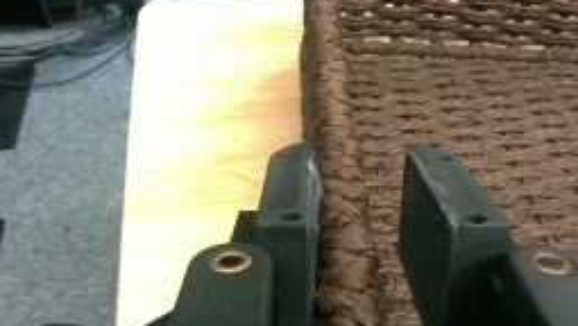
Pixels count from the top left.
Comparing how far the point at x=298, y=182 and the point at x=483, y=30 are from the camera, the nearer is the point at x=298, y=182.
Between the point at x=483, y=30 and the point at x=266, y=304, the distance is 26.7 cm.
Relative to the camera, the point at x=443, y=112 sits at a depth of 25.4 cm.
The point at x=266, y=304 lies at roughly 6.4 cm from the camera.
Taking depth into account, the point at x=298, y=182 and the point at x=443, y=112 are 18.3 cm apart.
